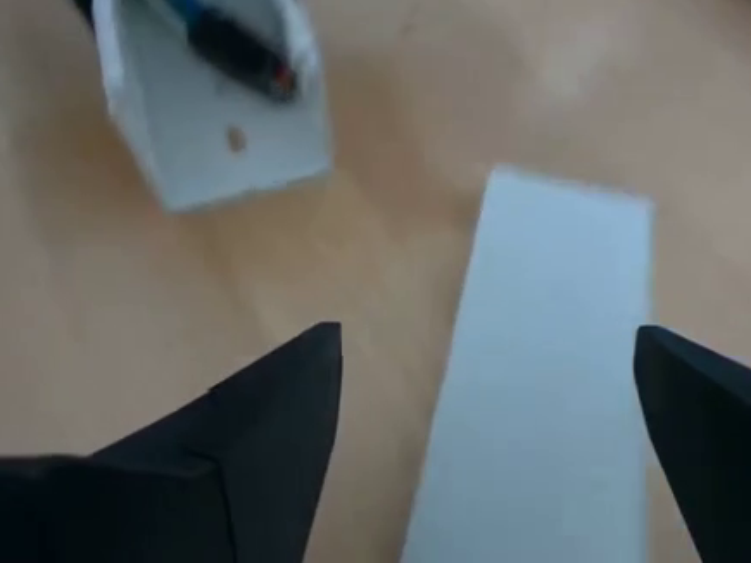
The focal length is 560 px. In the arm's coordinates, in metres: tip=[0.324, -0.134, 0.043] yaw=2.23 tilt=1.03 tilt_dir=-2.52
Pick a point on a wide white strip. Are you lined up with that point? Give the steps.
Wide white strip: pixel (530, 491)
Spot straight below the gripper: (455, 427)
Offset right in the picture ≈ 0.018 m
Offset up in the picture ≈ -0.014 m
Picture right, in the arm's axes = (cos(yaw), sin(yaw)) = (cos(2.23), sin(2.23)) = (-0.612, 0.790)
Picture up, in the arm's axes = (-sin(yaw), cos(yaw)) = (-0.790, -0.612)
Move = offset right × picture right + offset up × picture up = 0.018 × (-0.612, 0.790) + (-0.014) × (-0.790, -0.612) = (0.000, 0.023) m
Target = tip + move = (0.324, -0.134) + (0.000, 0.023) = (0.324, -0.111) m
Distance to move = √(0.000² + 0.023²) = 0.023 m
Lined up (within 0.02 m)? 0.023 ≥ 0.02, so no
